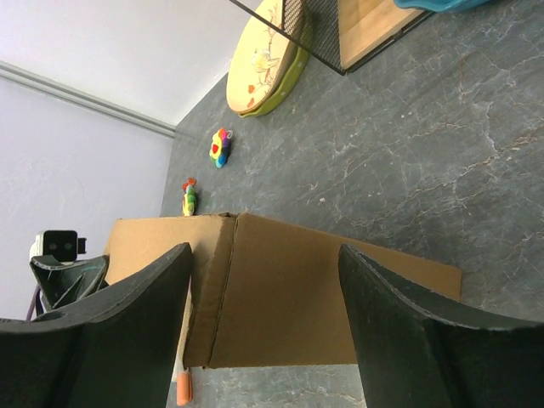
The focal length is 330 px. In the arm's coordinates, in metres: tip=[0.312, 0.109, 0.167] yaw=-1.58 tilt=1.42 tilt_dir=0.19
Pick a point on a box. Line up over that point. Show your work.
Box: pixel (269, 308)
Going straight down, the gripper lands at: (266, 251)
Error right in the picture ≈ 0.000 m
Error up in the picture ≈ -0.024 m
Picture right, in the arm's axes = (cos(yaw), sin(yaw)) = (cos(-1.58), sin(-1.58)) = (-0.009, -1.000)
Picture up, in the arm's axes = (-sin(yaw), cos(yaw)) = (1.000, -0.009)
Move = error right × picture right + error up × picture up = 0.000 × (-0.009, -1.000) + (-0.024) × (1.000, -0.009) = (-0.024, 0.000) m
Goal = tip + move = (0.312, 0.109) + (-0.024, 0.000) = (0.288, 0.109) m
Distance to move = √((-0.024)² + 0.000²) = 0.024 m
Already lined up (within 0.02 m)? 0.024 ≥ 0.02, so no
